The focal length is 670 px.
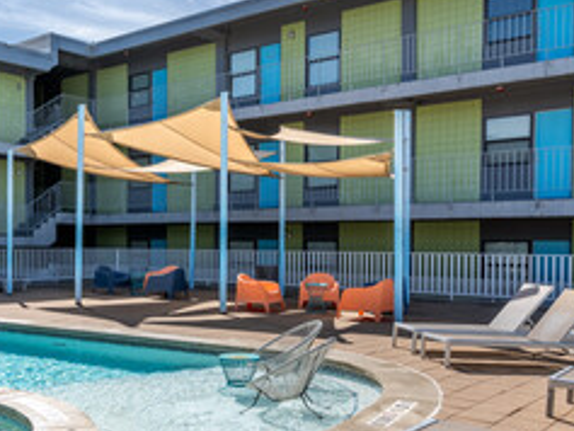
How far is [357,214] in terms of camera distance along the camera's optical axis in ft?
61.6

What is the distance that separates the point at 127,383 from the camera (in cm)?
819

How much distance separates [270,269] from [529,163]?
6.96 meters

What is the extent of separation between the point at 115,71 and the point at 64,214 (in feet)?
19.1

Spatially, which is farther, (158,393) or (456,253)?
(456,253)

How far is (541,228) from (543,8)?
5.36 meters

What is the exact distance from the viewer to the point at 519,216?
691 inches

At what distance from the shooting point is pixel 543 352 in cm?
1027

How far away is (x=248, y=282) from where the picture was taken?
1381cm

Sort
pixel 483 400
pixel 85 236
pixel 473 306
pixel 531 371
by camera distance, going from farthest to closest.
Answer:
pixel 85 236
pixel 473 306
pixel 531 371
pixel 483 400

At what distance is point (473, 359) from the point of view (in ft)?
30.3

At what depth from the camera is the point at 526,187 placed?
59.7 feet

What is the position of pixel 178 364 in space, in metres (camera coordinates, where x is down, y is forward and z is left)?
(2.15, 9.46, 1.60)

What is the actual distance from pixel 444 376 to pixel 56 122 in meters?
20.3

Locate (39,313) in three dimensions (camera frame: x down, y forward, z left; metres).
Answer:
(1.97, 12.74, 4.97)

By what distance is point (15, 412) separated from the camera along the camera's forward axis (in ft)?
18.0

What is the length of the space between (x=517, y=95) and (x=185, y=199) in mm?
10527

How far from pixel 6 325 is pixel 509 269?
37.0 feet

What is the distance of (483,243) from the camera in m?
18.9

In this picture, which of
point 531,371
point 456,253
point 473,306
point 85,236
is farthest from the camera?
point 85,236

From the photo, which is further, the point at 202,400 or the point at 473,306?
the point at 473,306

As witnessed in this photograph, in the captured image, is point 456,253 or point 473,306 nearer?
point 473,306

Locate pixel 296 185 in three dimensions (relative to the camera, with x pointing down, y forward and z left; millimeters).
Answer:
(-888, 21286, -120)
